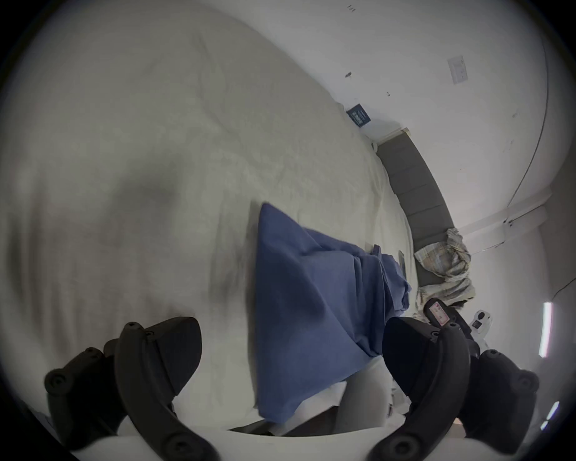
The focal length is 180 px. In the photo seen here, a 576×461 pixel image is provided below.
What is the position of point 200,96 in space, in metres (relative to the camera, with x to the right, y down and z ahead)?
(-0.097, -0.149, 0.145)

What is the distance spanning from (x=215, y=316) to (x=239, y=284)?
3.1cm

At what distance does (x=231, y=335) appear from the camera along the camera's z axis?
10.9 cm

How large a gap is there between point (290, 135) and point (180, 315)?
27.1 cm

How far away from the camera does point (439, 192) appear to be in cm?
76.6

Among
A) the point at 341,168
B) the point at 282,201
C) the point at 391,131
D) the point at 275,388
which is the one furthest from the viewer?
the point at 391,131

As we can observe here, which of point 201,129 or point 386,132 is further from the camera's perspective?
point 386,132

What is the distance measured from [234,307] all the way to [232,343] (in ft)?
0.087

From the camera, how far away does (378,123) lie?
1.064 m

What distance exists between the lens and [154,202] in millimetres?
96

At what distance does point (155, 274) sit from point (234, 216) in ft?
0.251

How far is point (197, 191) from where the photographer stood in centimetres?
12.3

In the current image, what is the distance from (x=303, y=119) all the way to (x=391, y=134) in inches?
47.28

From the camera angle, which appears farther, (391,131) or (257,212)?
(391,131)

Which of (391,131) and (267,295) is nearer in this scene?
(267,295)

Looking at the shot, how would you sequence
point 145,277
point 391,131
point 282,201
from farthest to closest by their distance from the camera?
point 391,131, point 282,201, point 145,277

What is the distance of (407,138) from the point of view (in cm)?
98.3

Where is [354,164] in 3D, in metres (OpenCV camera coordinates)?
(0.198, -0.198, 0.484)

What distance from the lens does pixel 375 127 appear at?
1.101m

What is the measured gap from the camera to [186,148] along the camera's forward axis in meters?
0.123

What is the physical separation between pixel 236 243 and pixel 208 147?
0.301 ft

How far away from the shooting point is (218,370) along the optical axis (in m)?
0.092

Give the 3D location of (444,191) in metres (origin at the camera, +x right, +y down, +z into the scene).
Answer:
(2.093, -0.539, 1.740)
